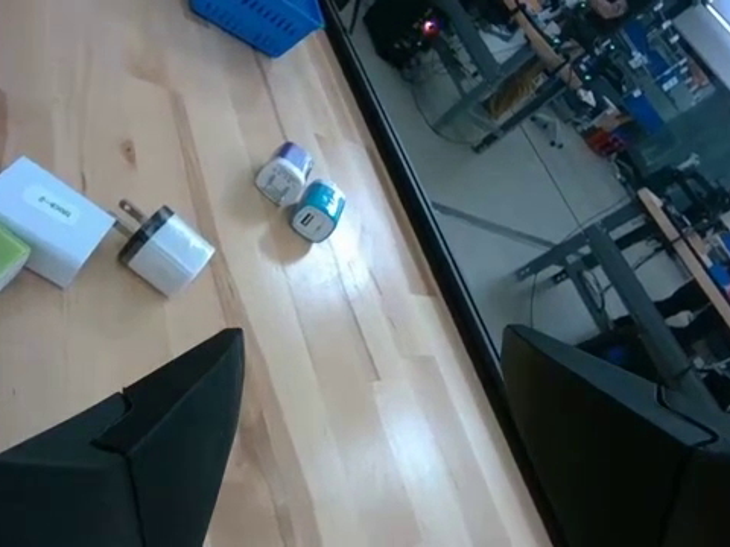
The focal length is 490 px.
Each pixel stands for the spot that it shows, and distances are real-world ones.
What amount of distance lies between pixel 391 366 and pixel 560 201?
4.633 metres

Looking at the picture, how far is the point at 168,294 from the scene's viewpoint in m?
0.243

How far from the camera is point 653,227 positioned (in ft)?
9.350

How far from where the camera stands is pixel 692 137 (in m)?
4.438

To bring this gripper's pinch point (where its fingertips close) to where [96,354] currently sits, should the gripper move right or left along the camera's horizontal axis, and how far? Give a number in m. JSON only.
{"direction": "left", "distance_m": 0.122}

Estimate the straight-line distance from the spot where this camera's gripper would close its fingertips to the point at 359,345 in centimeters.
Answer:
23.1

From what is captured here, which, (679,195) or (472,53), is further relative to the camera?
(472,53)

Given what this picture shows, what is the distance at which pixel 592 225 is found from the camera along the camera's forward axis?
2.749m

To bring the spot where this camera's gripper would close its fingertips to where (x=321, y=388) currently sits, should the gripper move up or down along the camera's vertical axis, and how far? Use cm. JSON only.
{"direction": "down", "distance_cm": 5.0}

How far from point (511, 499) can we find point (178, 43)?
42.5 centimetres

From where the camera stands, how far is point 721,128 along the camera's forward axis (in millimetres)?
4336

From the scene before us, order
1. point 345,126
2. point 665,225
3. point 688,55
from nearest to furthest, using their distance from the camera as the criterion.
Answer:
point 345,126 → point 665,225 → point 688,55

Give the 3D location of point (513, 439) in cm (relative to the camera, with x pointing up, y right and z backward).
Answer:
(-13.4, 11.9, -40.4)

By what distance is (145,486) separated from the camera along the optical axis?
0.199 ft

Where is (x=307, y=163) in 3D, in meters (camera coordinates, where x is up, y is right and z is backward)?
(0.079, -0.041, -0.354)

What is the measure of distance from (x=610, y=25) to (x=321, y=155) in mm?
3763

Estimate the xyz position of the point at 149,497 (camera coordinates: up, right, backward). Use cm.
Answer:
(-2.9, -2.8, -6.2)

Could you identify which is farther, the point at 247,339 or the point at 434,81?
the point at 434,81

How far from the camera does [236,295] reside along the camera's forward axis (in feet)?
0.928

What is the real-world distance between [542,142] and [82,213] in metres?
5.069

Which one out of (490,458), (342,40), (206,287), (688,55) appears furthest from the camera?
(688,55)

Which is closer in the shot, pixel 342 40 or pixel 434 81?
pixel 342 40

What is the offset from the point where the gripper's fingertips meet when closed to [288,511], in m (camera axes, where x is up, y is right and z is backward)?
(-0.097, -0.042, -0.127)

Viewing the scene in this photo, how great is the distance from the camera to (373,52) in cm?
333.4

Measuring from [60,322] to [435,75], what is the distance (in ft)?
12.332

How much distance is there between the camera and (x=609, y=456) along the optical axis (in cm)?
7.5

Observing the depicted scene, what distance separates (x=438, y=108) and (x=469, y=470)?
3.445 meters
